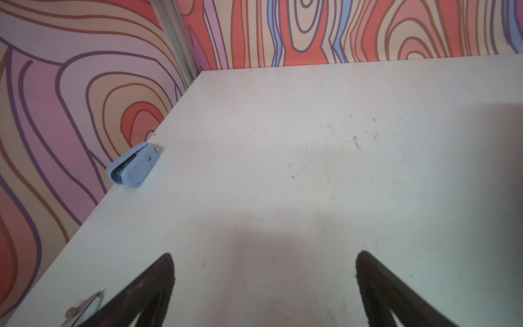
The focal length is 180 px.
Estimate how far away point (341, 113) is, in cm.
26.4
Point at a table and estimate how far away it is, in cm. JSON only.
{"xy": [283, 141], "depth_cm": 24.6}
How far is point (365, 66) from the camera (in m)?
0.340
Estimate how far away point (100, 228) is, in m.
0.202
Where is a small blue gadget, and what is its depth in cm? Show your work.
Position in the image: (132, 166)
Opposite edges: (125, 153), (144, 179)
Apparent size = sqrt((144 - 125)^2 + (179 - 153)^2) = 32 px
Actual size ≈ 3.8 cm
Depth = focal length * actual size / apparent size = 180 * 3.8 / 32 = 21.4 cm
